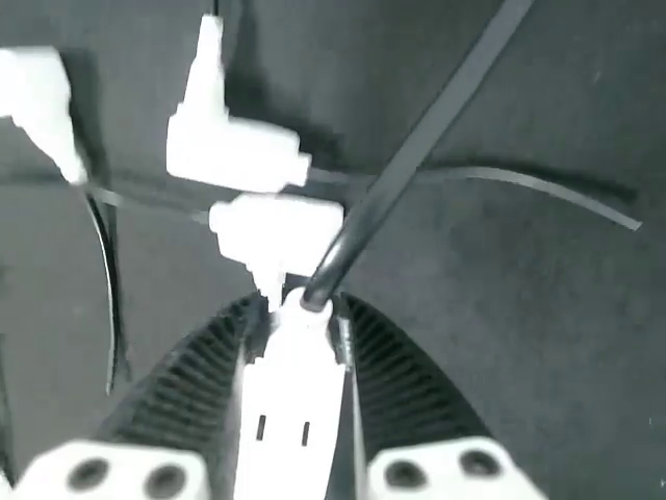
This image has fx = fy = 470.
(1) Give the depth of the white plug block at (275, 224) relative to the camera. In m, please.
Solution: That's 0.196 metres.
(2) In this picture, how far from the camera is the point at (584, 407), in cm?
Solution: It's 21.8 centimetres away.
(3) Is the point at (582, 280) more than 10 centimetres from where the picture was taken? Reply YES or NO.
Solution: YES
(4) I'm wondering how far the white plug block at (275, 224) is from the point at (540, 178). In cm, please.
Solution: Straight line: 10.7 centimetres.
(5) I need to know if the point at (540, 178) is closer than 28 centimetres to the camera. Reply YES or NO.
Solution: YES
